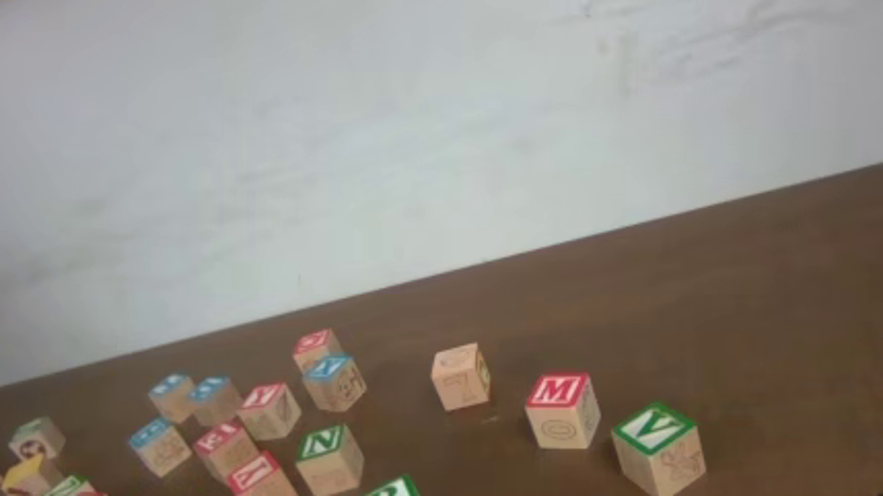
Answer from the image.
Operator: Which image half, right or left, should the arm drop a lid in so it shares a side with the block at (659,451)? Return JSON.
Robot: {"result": "right"}
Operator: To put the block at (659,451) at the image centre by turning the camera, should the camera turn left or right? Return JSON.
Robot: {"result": "right"}
